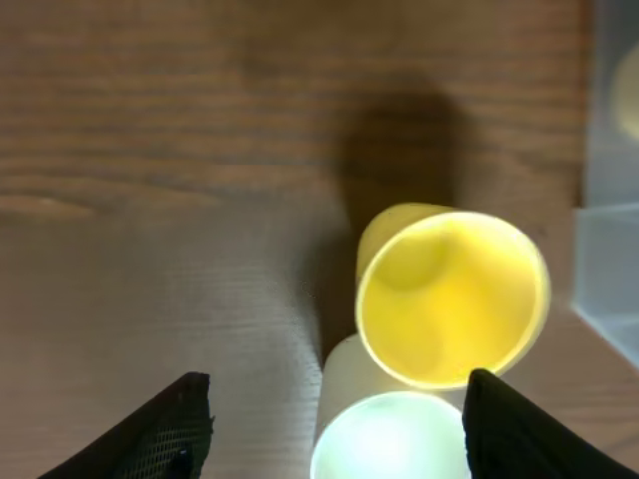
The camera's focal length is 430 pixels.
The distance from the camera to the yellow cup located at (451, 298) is 22.9 cm.
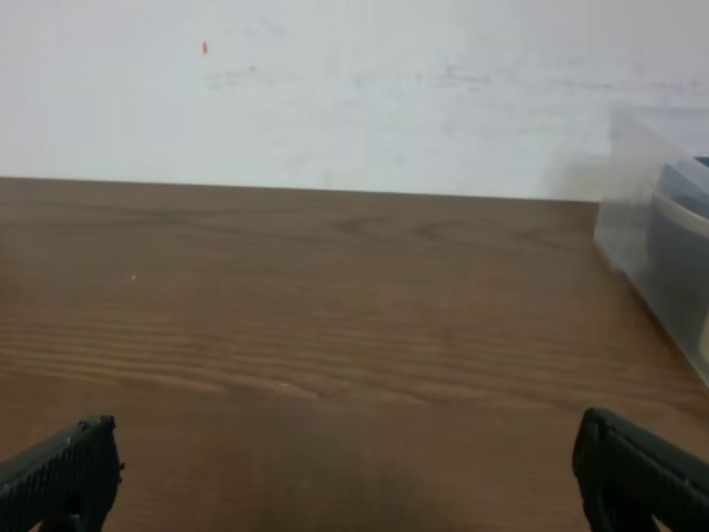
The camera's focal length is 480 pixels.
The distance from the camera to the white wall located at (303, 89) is 53.6 cm.
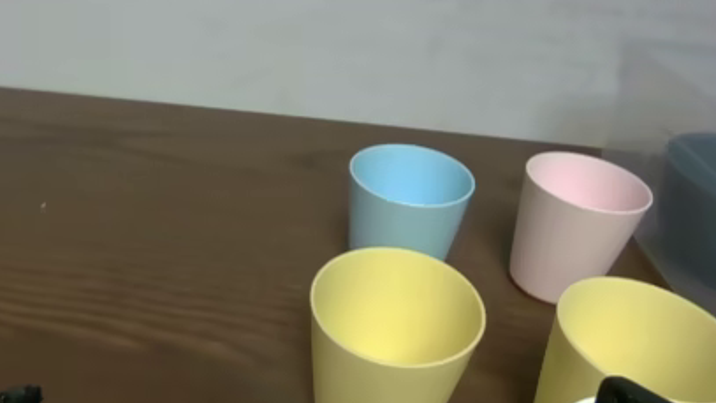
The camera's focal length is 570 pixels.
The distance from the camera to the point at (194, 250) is 39.1 cm.
